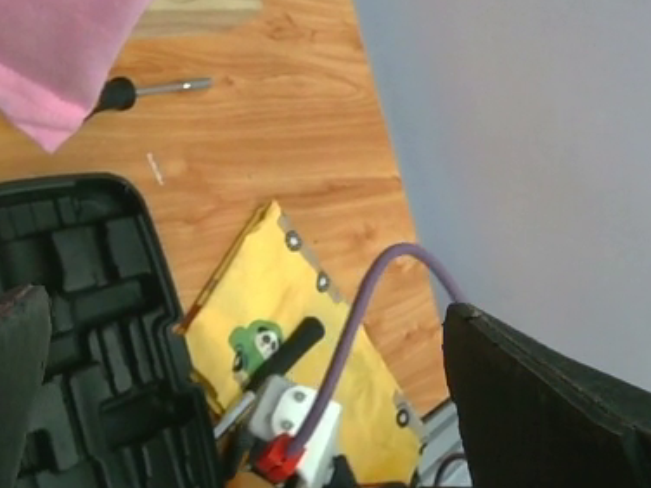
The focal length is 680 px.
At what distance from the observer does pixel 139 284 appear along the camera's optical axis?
428mm

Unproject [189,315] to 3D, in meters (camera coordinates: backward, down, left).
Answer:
(-0.502, 0.054, 0.103)

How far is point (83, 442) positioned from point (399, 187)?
51.9 cm

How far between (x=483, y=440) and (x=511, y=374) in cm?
1.9

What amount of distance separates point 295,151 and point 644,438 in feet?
1.955

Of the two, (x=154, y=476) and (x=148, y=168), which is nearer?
(x=154, y=476)

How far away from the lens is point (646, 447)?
0.077 m

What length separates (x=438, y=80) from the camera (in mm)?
839

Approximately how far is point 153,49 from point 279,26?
0.189 metres

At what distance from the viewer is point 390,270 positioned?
29.80 inches

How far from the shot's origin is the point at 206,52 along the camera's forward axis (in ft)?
1.921

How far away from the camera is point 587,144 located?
76.5cm

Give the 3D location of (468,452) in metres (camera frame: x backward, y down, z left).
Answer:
(-0.134, 0.040, -0.027)

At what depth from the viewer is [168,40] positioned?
551 mm

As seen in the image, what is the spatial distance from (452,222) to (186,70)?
423mm

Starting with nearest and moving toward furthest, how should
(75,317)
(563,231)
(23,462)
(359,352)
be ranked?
1. (23,462)
2. (75,317)
3. (359,352)
4. (563,231)

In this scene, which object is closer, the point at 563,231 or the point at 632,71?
the point at 632,71

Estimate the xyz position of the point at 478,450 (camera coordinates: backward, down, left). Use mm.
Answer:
(-128, 38, -28)

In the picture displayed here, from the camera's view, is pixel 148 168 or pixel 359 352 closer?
pixel 148 168

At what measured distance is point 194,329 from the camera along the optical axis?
0.496 m

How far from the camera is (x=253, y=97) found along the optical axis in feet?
2.054

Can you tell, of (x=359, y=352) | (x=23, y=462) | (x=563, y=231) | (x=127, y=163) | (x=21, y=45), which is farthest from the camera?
(x=563, y=231)

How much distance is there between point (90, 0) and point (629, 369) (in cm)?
75.3
